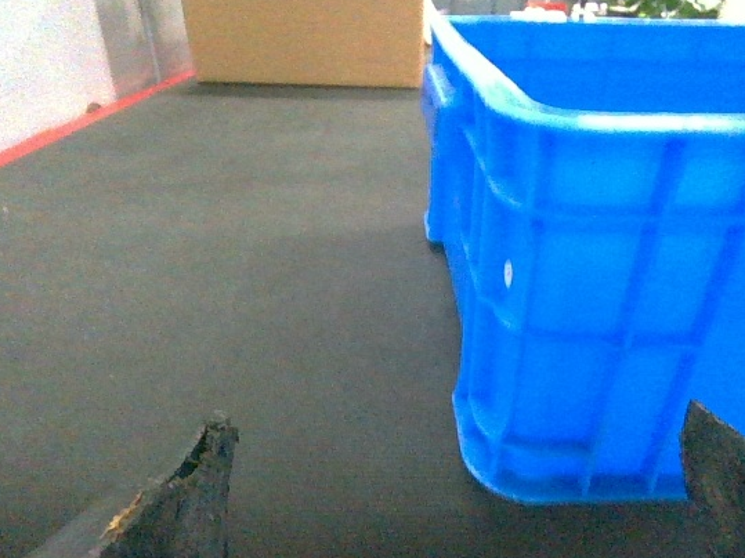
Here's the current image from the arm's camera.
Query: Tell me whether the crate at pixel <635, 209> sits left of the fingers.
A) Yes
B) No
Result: B
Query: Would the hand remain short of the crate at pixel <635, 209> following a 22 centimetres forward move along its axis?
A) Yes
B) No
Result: B
